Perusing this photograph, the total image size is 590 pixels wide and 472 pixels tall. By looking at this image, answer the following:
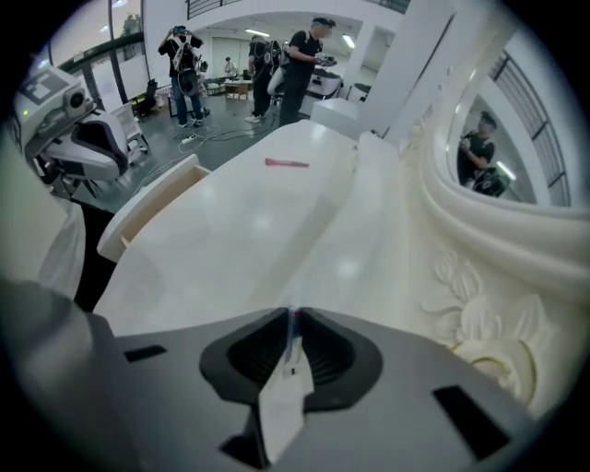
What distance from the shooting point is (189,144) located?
148.6cm

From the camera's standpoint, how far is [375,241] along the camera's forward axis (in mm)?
171

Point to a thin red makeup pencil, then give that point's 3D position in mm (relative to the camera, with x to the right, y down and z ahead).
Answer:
[287,162], at (-26, -205, 353)

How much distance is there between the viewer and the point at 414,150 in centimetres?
25.5

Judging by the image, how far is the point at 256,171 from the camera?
313 mm

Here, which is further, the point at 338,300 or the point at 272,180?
the point at 272,180

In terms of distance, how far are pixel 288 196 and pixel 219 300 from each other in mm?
235

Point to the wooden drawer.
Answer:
[147,206]

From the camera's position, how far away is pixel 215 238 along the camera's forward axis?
8.68 inches

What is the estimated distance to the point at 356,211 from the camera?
188mm

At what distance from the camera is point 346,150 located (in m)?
0.47

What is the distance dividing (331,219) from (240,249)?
190mm

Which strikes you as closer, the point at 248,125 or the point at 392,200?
the point at 392,200

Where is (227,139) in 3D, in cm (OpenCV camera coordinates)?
(-99.8, -141.7, 164.8)

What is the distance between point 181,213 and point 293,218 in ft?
0.74

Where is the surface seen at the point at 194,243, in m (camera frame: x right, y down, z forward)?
(-0.175, 0.010, 0.207)

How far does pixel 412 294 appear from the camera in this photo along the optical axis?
12.7 centimetres

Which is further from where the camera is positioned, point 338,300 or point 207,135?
point 207,135

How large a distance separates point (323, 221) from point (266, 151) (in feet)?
0.89
